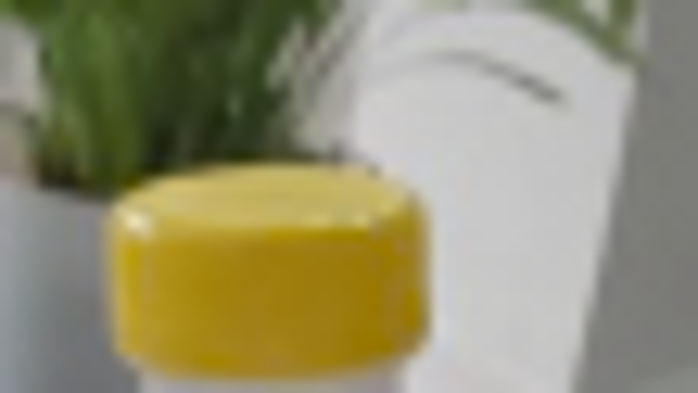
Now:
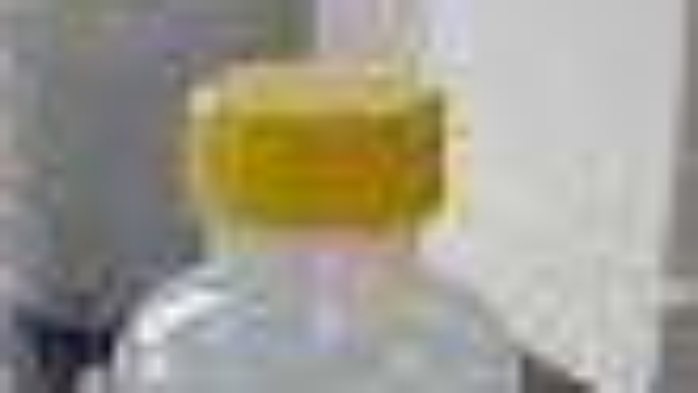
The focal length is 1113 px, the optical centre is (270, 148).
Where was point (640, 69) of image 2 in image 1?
[568, 209]
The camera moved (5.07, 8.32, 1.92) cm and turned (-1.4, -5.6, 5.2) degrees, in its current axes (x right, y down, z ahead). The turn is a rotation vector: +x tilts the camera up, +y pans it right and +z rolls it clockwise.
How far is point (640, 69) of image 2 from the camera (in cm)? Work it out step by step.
Same point in image 1: (568, 209)
Lens distortion: too large to triangulate
Estimated depth ≈ 108.7 cm
